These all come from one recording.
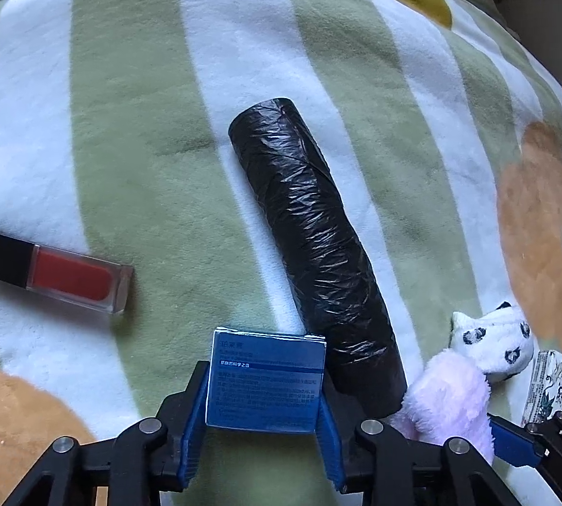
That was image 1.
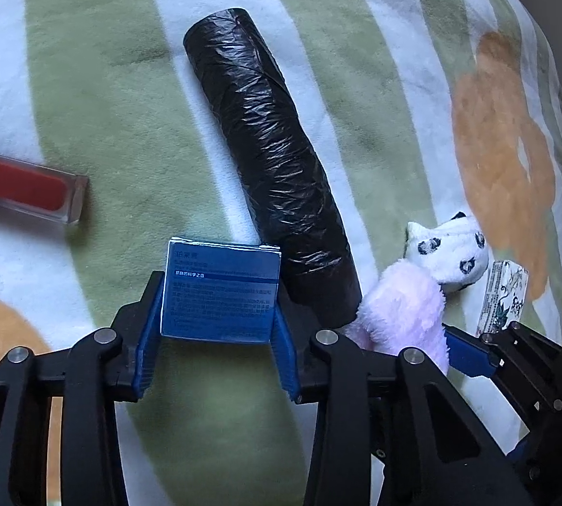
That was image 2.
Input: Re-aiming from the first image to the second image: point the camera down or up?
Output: down
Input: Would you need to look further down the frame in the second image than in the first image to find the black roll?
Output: no
